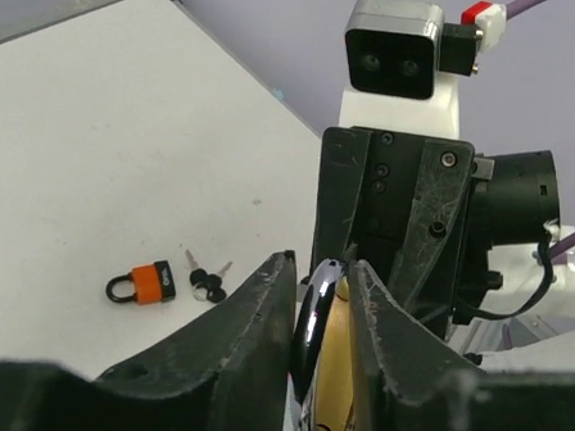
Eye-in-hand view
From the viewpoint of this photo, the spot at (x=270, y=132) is 86.7 cm away.
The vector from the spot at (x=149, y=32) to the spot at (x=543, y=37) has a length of 57.8 cm.
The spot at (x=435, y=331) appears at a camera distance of 24.5 cm.
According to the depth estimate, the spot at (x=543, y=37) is 66.5 cm from the camera.
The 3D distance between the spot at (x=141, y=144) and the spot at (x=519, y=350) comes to 54.0 cm.
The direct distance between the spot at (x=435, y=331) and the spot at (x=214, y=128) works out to 63.4 cm.
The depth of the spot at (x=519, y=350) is 58.5 cm.
